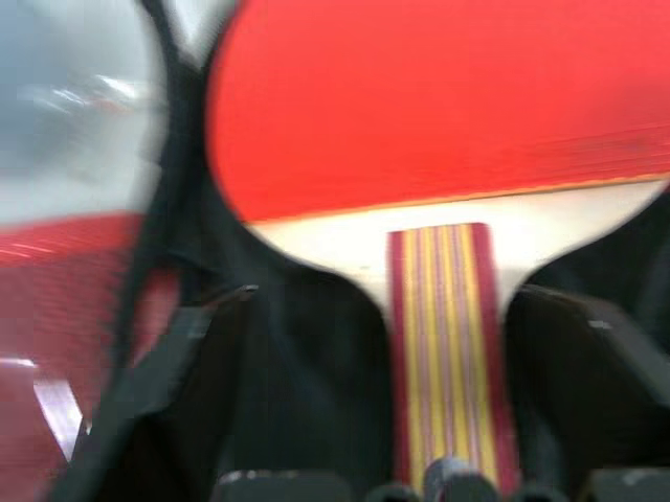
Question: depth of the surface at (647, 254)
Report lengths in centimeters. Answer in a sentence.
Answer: The estimated depth of the surface at (647, 254) from the camera is 11.7 centimeters.

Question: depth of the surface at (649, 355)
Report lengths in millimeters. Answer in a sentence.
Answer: The distance between the lens and the surface at (649, 355) is 67 millimeters.

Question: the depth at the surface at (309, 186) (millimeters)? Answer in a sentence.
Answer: The surface at (309, 186) has a depth from the camera of 125 millimeters.

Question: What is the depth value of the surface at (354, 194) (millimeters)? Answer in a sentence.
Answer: From the lens, the surface at (354, 194) is about 121 millimeters away.

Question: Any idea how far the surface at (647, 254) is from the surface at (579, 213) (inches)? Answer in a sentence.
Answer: The 3D distance between the surface at (647, 254) and the surface at (579, 213) comes to 1.1 inches.

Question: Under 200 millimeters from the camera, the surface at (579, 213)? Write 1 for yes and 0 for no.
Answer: 1

